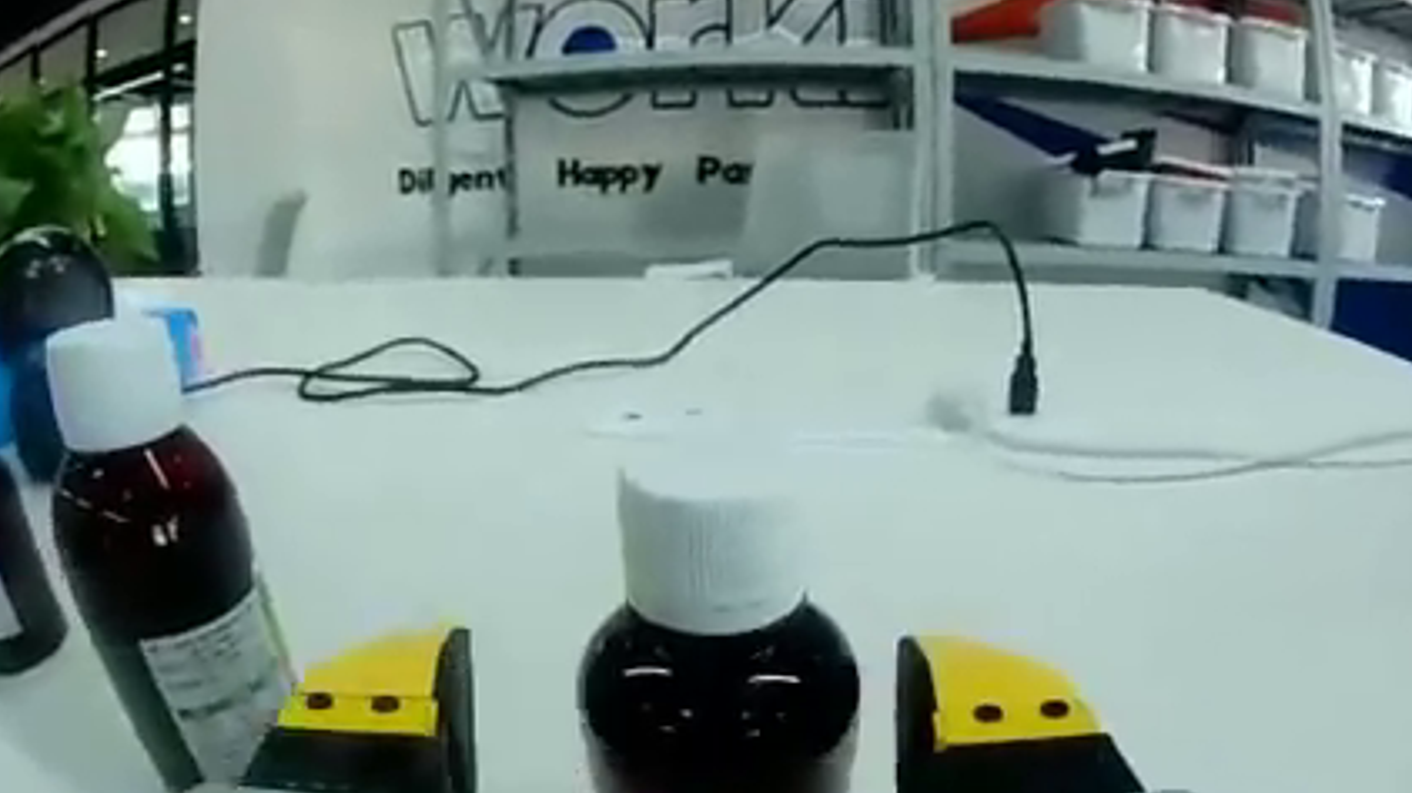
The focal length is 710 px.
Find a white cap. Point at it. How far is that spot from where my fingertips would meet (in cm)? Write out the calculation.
Where the fingertips would meet: pixel (766, 594), depth ≈ 12.8 cm
White cap: pixel (704, 516), depth ≈ 8.9 cm
Ahead = object depth - fingertip depth = 8.9 - 12.8 = -3.9 cm
Right of the fingertips ≈ -1.2 cm
Down from the fingertips ≈ -2.8 cm
Total distance = √(ahead² + right² + down²) = √((-3.9)² + (-1.2)² + (-2.8)²) = 4.9 cm
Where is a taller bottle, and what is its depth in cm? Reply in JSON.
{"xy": [148, 506], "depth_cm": 10.1}
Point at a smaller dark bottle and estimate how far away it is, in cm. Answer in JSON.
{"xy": [721, 684], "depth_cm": 8.5}
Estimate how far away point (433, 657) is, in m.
0.090
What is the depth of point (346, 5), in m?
2.643
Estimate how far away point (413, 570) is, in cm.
23.6
